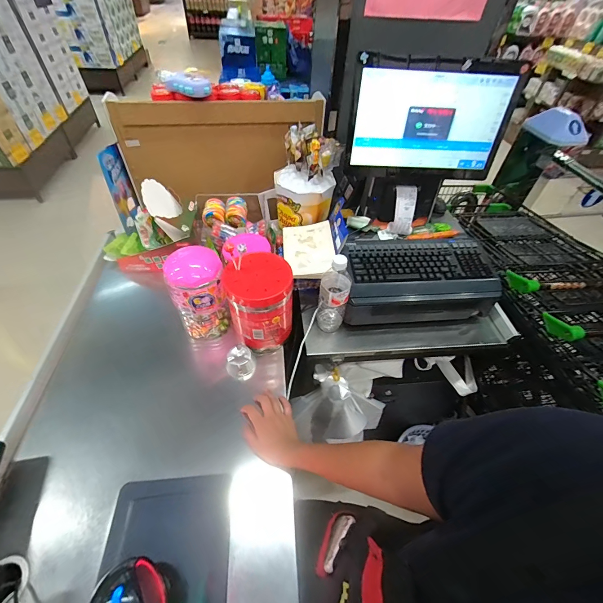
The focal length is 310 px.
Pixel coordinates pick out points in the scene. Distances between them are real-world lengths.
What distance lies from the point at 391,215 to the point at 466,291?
11.36 inches

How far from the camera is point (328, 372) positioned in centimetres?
84.5

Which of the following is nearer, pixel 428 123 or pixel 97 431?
pixel 97 431

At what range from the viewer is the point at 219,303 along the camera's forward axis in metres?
0.73

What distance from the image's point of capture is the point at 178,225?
34.33 inches

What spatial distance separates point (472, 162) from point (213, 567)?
3.331 feet

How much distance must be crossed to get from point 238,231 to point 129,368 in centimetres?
45.1

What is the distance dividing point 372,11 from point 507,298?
0.83 m

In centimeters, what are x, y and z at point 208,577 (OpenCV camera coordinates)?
(-14.8, 43.7, 49.7)

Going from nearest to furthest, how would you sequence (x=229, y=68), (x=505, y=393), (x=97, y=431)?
1. (x=97, y=431)
2. (x=505, y=393)
3. (x=229, y=68)

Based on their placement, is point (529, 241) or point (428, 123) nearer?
point (428, 123)

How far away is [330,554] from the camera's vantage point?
1.527ft

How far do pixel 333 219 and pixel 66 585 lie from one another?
917 mm

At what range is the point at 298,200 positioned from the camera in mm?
881

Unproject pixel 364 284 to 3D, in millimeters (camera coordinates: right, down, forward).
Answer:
(156, -42, 777)

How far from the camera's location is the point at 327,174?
891 millimetres

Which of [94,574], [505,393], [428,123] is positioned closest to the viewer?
[94,574]

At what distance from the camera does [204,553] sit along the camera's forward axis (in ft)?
1.69

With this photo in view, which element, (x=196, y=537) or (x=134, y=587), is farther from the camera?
(x=196, y=537)

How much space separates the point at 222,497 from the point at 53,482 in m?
0.32

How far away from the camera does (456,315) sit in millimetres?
856

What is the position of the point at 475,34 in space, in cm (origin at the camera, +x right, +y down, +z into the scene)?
(45.4, -69.7, 81.9)

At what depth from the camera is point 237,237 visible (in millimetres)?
817
